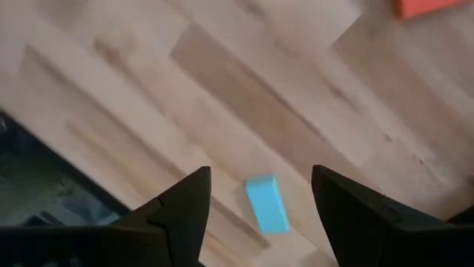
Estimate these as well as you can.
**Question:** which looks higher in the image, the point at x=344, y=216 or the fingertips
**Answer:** The fingertips

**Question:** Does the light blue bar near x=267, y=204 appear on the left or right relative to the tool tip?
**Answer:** Right

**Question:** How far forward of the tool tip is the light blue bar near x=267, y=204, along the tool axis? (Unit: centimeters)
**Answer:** Approx. 11.3cm

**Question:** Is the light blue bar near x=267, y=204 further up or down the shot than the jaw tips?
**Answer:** Down

